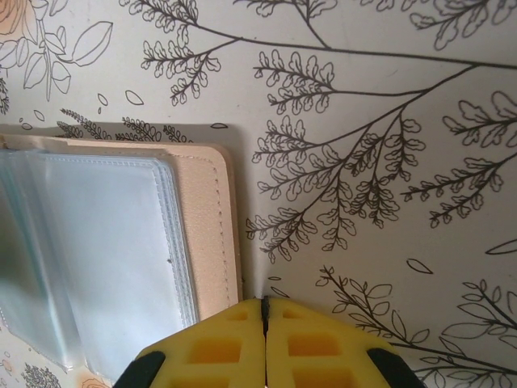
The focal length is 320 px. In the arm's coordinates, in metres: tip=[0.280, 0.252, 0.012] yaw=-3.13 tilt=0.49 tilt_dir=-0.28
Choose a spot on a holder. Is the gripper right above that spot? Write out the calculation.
Holder: pixel (208, 226)
Spot straight below the gripper: (266, 312)
Offset right in the picture ~ -0.014 m
Offset up in the picture ~ 0.027 m
Picture right, in the arm's axes = (cos(yaw), sin(yaw)) = (cos(-3.13), sin(-3.13)) = (-1.000, -0.012)
Picture up, in the arm's axes = (-sin(yaw), cos(yaw)) = (0.012, -1.000)
Move = offset right * picture right + offset up * picture up = -0.014 * (-1.000, -0.012) + 0.027 * (0.012, -1.000) = (0.014, -0.027) m
Target = tip + move = (0.280, 0.252) + (0.014, -0.027) = (0.294, 0.225) m
Length of the move = sqrt(0.014**2 + (-0.027)**2) = 0.030 m
Lined up (within 0.02 m)? 0.030 >= 0.02, so no
